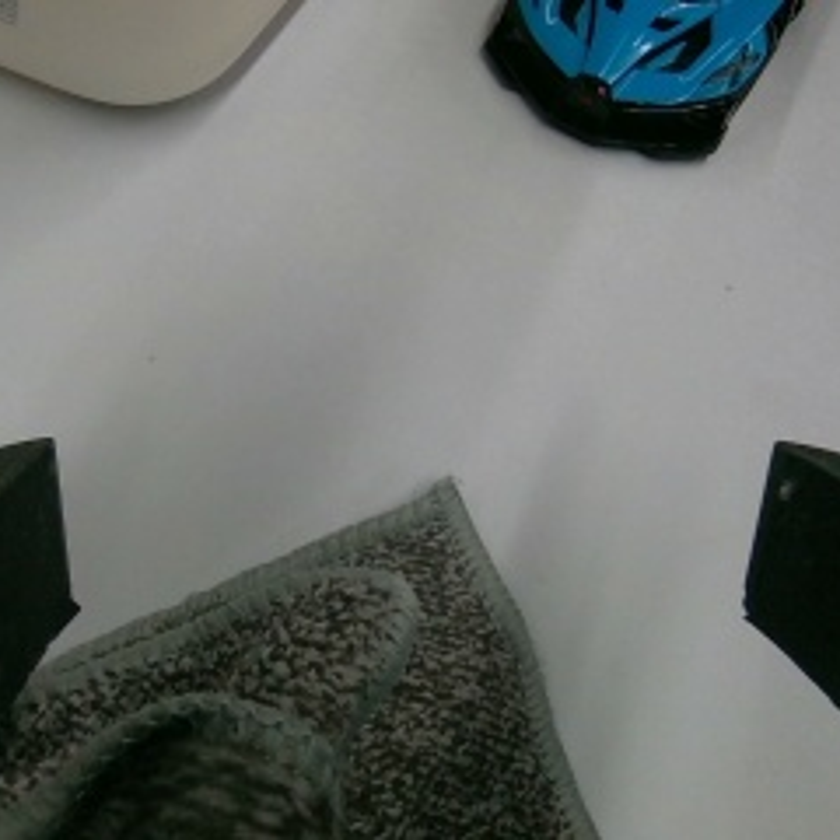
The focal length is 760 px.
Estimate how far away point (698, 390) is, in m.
0.171
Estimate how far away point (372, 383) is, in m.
0.169
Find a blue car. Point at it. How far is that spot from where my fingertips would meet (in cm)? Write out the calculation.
Where the fingertips would meet: at (404, 470), depth ≈ 11.4 cm
Blue car: at (635, 71), depth ≈ 18.6 cm
Forward = object depth − fingertip depth = 18.6 − 11.4 = 7.2 cm
Right of the fingertips ≈ 6.3 cm
Down from the fingertips ≈ -9.3 cm
Distance = √(forward² + right² + down²) = √(7.2² + 6.3² + (-9.3)²) = 13.3 cm
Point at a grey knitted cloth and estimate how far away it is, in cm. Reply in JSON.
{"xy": [316, 705], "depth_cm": 9.7}
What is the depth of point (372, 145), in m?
0.196
